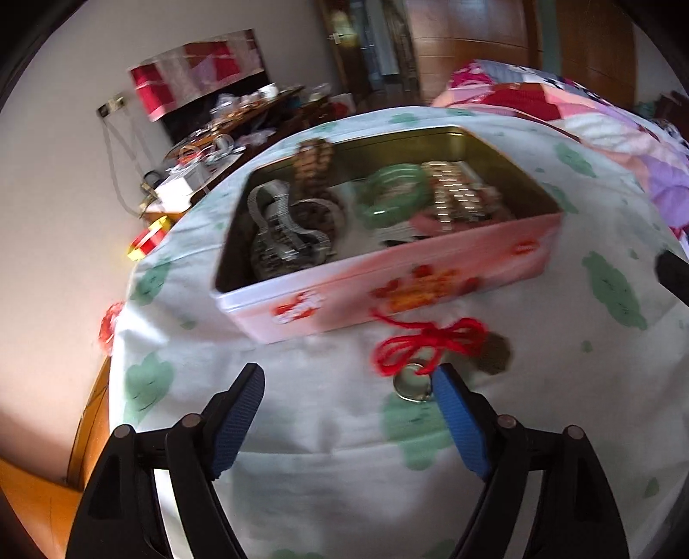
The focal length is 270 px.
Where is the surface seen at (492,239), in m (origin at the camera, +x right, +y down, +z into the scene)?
(0.069, -0.027, 0.110)

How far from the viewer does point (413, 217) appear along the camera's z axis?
178 millimetres

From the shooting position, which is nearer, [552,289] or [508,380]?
[508,380]

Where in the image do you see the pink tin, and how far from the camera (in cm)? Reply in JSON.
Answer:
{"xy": [387, 279], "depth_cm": 12.2}

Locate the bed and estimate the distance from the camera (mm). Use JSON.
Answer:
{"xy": [327, 434], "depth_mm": 112}

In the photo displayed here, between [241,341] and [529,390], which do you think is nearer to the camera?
[529,390]

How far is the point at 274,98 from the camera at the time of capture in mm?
1124

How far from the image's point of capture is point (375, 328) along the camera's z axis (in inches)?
5.61

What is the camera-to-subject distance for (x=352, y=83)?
243.0 centimetres

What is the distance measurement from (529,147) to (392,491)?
359 millimetres

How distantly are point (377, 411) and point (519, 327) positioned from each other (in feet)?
0.290

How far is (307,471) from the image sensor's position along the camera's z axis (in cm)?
10.0

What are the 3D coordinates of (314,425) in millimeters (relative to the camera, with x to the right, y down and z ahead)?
(-16, 62, 116)

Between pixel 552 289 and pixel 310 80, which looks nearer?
pixel 552 289

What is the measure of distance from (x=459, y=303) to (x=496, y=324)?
0.024m

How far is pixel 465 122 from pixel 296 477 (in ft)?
1.367

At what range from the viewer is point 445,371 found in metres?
0.098

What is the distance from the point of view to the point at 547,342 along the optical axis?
112 millimetres

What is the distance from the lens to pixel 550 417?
8.9cm
